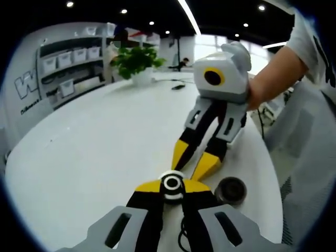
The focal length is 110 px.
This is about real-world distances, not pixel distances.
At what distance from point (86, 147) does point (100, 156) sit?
5.8 cm

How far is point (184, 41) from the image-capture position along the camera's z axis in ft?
12.203

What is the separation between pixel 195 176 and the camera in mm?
124

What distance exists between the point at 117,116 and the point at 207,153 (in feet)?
0.964

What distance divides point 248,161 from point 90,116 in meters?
0.488

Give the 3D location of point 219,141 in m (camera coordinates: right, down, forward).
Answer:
(0.059, 0.015, 0.126)

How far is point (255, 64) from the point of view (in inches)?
119.40

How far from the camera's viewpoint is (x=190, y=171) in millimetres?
156

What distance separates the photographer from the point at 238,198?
0.306ft

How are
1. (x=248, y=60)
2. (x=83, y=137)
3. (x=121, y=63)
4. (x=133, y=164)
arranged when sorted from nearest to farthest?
(x=248, y=60) < (x=133, y=164) < (x=83, y=137) < (x=121, y=63)

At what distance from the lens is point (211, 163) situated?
0.119m

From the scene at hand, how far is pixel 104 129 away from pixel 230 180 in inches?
11.66

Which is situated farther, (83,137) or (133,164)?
(83,137)

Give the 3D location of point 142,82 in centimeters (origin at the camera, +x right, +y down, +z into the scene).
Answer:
(-18.5, -30.9, 68.3)

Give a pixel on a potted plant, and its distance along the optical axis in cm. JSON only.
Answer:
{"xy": [135, 62], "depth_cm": 57.2}

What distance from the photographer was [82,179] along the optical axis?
130mm

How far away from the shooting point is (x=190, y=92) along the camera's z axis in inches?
20.50

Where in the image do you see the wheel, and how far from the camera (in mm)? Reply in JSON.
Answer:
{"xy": [173, 183], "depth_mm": 118}
